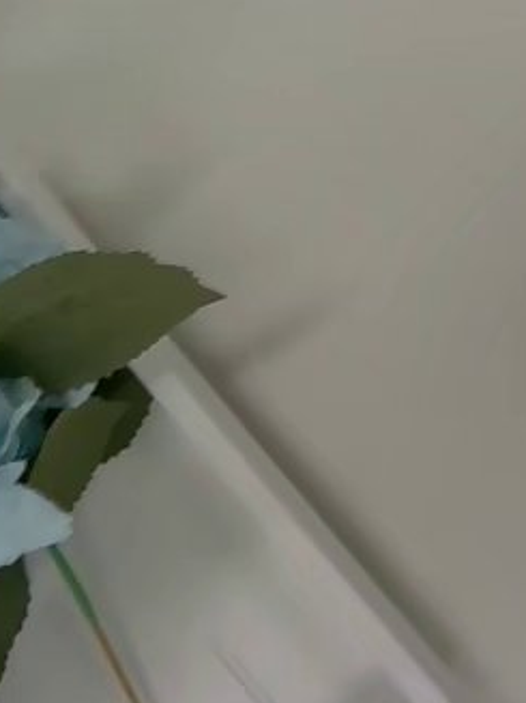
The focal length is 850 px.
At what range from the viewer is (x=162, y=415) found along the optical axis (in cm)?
39.7

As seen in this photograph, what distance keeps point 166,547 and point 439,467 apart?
130 mm

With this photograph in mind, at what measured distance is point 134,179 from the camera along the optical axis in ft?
1.30

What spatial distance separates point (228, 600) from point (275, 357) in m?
0.11

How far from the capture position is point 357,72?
1.249ft

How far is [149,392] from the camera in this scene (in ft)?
1.28

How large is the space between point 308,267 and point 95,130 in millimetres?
119

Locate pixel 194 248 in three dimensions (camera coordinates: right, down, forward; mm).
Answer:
(-32, -49, 396)

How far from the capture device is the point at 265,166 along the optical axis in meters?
0.39

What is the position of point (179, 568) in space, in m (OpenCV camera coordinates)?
(-0.037, 0.097, 0.403)

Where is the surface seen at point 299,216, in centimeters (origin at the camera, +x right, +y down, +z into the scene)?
(1.7, -6.4, 39.0)

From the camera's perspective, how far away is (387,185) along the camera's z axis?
38.5 cm

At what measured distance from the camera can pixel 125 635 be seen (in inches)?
16.05

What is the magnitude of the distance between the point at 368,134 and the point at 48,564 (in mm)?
246

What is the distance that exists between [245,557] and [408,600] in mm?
79

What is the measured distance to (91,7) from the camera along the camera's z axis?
0.39 metres

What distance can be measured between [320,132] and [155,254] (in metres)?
0.10

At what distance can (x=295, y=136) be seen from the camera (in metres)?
0.39
